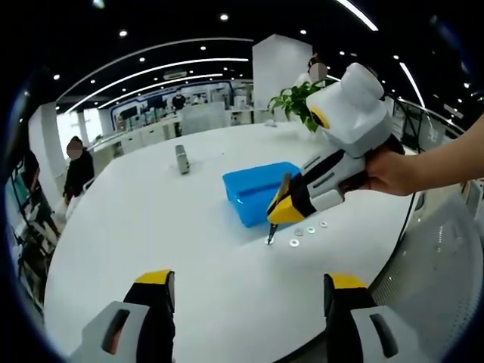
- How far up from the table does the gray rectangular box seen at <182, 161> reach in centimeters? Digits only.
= 6.8
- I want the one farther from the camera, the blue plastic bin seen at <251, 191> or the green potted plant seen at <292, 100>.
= green potted plant
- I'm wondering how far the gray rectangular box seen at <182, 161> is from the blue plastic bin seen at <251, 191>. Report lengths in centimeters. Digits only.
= 24.0
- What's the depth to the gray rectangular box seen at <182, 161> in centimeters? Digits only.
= 44.3
